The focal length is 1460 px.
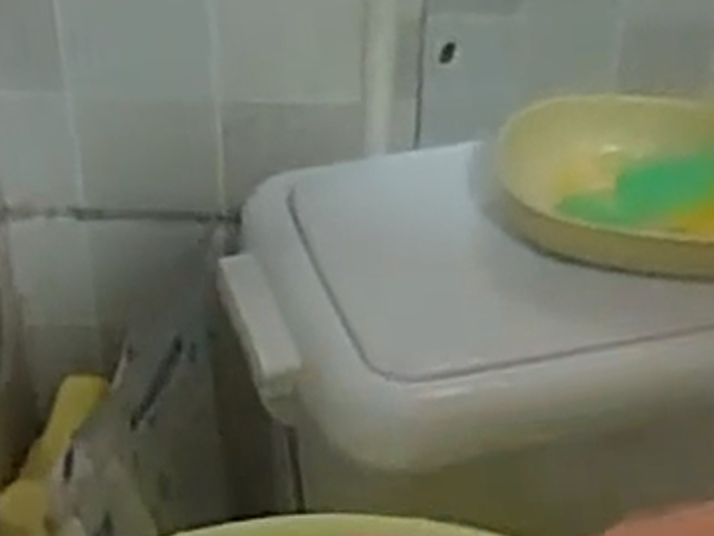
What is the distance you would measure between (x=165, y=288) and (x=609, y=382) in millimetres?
278

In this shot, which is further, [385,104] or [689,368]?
[385,104]

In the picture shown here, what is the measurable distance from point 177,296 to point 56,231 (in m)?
0.076

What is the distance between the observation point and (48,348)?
2.671ft

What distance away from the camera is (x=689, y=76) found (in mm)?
1158

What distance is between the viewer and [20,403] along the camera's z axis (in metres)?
0.819

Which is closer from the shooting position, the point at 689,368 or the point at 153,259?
the point at 689,368

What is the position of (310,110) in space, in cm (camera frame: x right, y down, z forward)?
(-2.4, -8.0, 73.8)

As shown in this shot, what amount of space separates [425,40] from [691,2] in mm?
201

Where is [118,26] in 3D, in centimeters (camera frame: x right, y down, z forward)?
(-11.7, -11.8, 71.4)

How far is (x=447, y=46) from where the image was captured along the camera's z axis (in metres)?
1.133

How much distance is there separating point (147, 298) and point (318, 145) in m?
0.135

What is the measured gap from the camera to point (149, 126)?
74.6 cm

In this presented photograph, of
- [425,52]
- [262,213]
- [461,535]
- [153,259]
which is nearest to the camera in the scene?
[461,535]

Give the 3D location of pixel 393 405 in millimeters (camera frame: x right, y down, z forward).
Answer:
(15, 57, 607)

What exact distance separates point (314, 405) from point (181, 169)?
0.649 ft

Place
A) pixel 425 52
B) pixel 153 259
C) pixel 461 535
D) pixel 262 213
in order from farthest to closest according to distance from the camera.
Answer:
1. pixel 425 52
2. pixel 153 259
3. pixel 262 213
4. pixel 461 535

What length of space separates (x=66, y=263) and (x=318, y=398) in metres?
0.234

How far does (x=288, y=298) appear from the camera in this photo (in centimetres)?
65.5

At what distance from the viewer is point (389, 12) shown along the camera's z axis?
3.658 ft

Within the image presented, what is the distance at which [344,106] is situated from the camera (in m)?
0.734

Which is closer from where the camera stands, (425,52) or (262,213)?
(262,213)

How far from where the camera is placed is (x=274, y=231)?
2.279 ft
